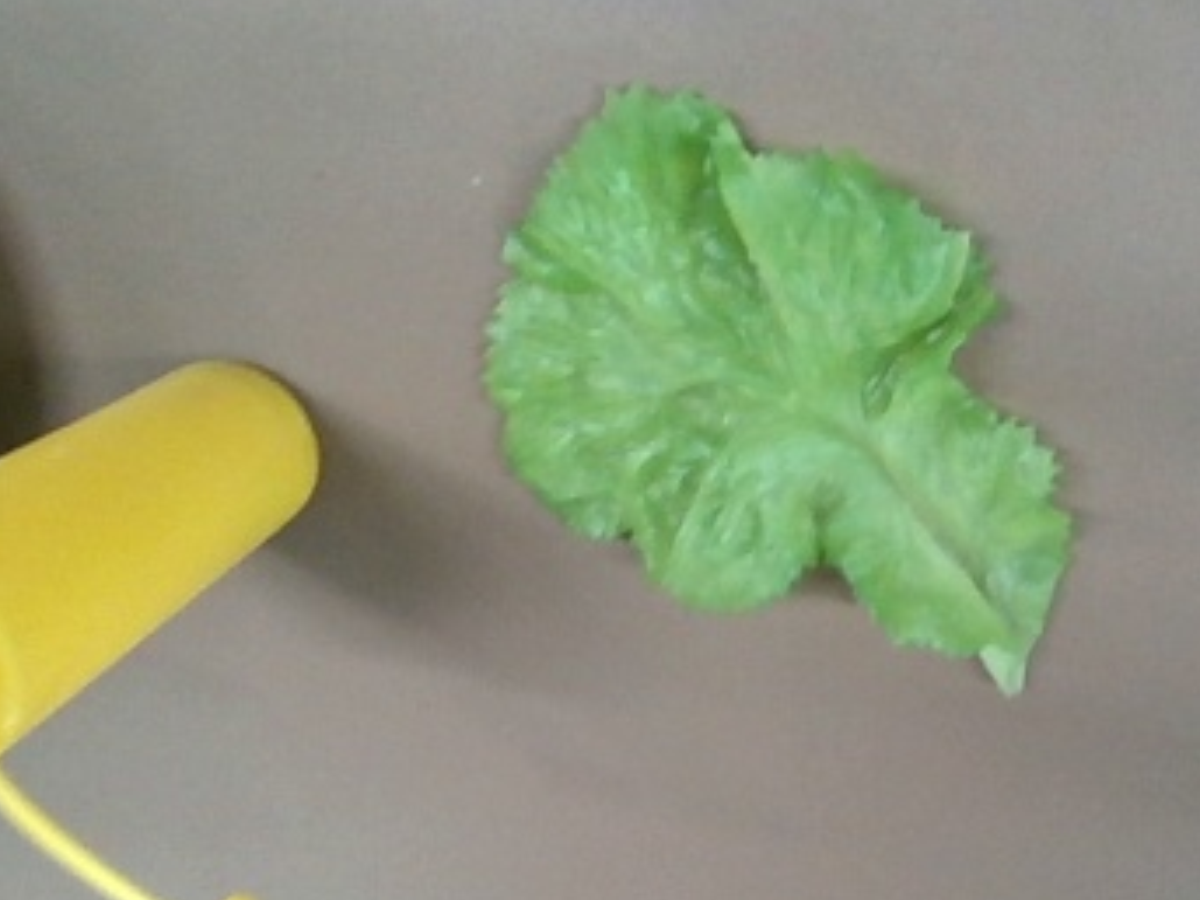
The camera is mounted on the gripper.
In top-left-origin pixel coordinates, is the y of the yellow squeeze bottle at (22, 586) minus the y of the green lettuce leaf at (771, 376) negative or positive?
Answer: Positive.
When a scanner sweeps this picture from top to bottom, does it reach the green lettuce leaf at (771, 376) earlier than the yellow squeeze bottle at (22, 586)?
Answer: Yes.
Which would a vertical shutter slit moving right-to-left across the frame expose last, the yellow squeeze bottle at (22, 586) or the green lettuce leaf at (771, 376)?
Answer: The yellow squeeze bottle.
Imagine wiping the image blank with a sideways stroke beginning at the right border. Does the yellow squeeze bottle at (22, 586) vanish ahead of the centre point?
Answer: No.
